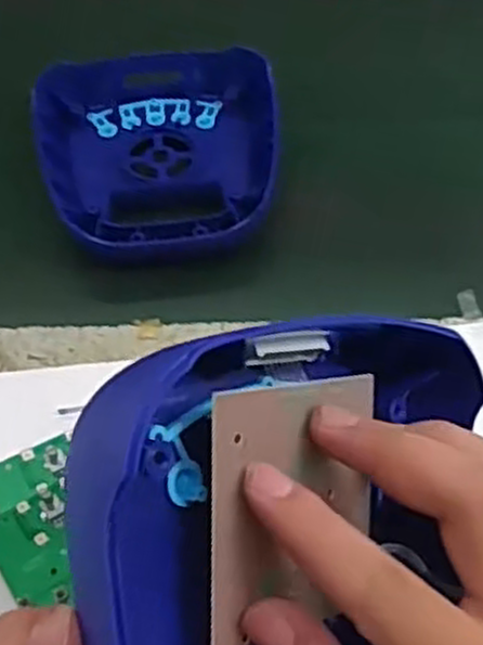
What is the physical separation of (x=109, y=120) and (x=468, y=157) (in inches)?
11.17

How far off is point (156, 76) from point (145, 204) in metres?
0.134

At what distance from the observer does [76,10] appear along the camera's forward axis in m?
0.760

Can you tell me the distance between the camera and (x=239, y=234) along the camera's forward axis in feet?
1.752

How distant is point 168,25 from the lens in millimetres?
778

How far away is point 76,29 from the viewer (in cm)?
76.4

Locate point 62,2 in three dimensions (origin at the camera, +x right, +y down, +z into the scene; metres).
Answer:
(-0.155, -0.273, 0.754)

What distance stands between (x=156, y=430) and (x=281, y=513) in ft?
0.137

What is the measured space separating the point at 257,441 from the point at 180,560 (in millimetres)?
42

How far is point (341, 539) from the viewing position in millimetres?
228

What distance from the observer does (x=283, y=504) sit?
234 mm

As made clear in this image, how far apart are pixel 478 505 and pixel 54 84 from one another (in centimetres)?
48.3

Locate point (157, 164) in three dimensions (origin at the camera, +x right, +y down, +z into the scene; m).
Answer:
(-0.058, -0.108, 0.595)

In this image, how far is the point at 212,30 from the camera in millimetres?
781

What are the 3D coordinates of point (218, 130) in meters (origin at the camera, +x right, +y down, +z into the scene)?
(-0.017, -0.136, 0.624)

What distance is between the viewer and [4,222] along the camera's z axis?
77.1cm

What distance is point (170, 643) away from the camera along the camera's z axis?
23.9 centimetres
